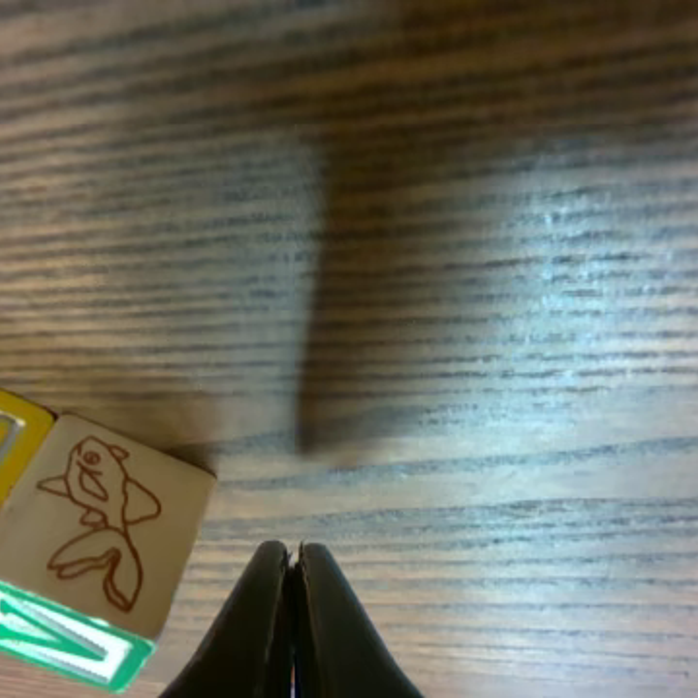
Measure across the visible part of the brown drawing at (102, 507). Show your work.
Real size: about 1.9 cm
Edge pixels: (68, 578), (123, 467)
Apparent size = sqrt((123 - 68)^2 + (578 - 467)^2) = 124 px
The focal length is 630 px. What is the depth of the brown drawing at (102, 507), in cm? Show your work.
Depth = focal length * real size / apparent size = 630 * 1.9 / 124 = 9.7 cm
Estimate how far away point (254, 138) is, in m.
0.069
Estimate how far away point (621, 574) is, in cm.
10.6
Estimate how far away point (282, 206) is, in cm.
7.3
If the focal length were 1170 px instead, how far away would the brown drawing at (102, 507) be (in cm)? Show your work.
Depth = focal length * real size / apparent size = 1170 * 1.9 / 124 = 17.9 cm
